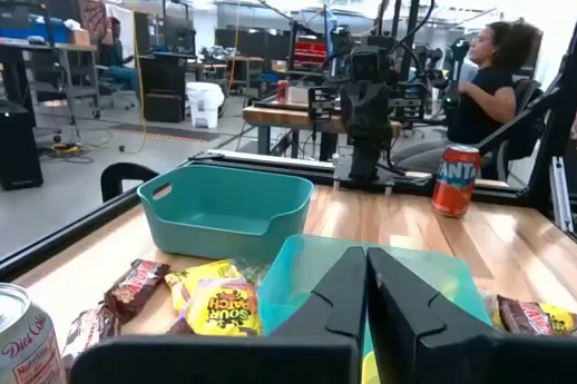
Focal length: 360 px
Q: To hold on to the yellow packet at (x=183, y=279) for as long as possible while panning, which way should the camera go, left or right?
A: Left.
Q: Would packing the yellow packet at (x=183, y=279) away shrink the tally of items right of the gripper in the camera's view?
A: No.
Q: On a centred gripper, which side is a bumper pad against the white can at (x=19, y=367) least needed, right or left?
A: Right.
